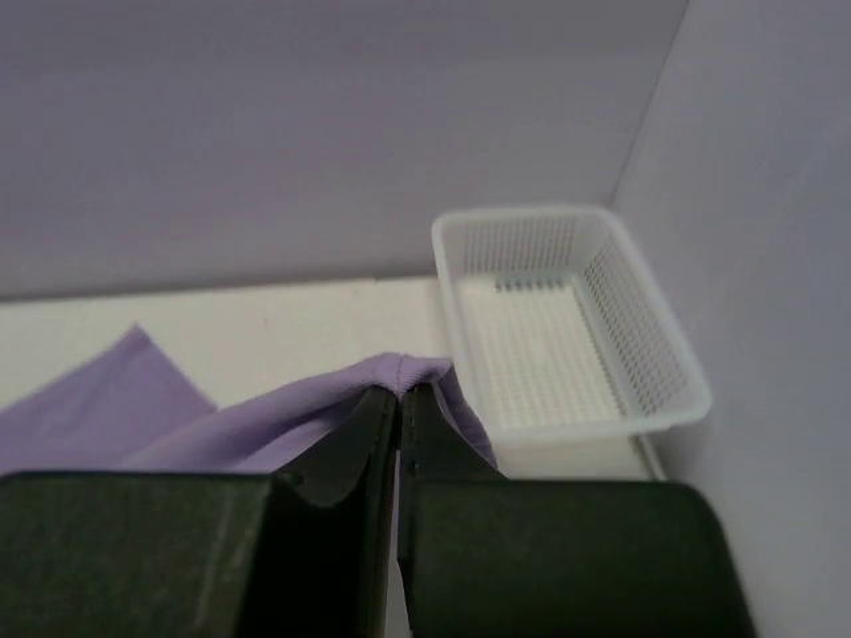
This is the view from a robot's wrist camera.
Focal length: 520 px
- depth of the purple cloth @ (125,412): 636 mm
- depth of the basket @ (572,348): 706 mm
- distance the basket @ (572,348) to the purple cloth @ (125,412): 578 mm
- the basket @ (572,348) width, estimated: 264 mm
